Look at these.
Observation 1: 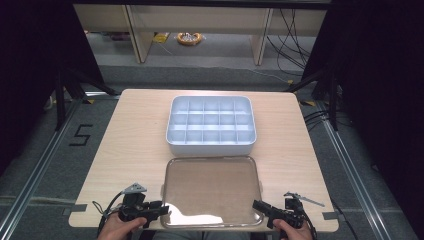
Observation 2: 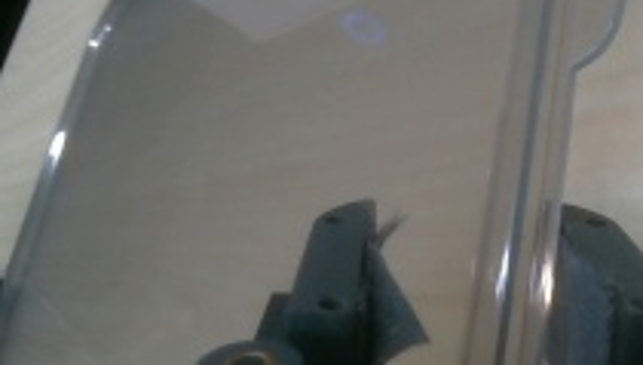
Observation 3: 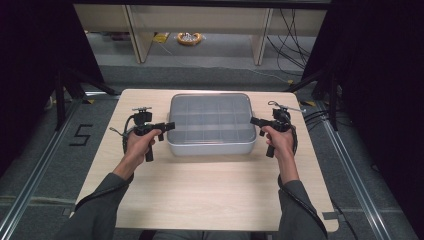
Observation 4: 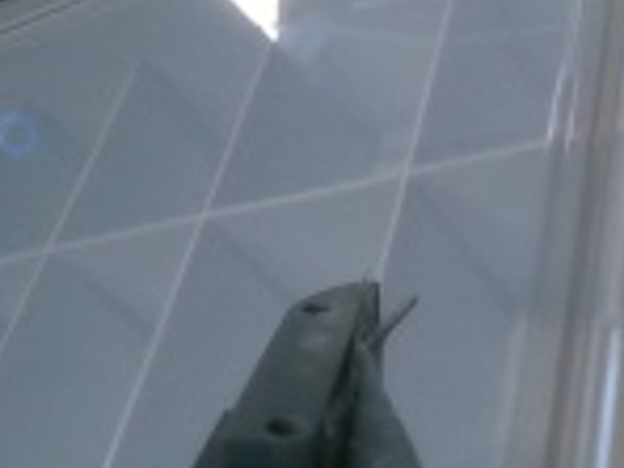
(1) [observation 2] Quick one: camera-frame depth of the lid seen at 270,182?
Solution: Approx. 22.2 centimeters.
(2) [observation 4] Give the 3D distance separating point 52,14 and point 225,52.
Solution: Approx. 8.8 centimeters.
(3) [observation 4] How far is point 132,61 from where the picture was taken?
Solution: Approx. 29.7 centimeters.
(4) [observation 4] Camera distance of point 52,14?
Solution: Approx. 33.0 centimeters.
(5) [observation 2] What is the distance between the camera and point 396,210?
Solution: Approx. 16.8 centimeters.
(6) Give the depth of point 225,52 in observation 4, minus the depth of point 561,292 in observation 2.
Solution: 17.1 centimeters.
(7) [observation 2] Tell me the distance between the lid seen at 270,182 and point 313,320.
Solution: Approx. 14.7 centimeters.
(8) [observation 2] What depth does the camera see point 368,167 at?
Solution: Approx. 18.3 centimeters.
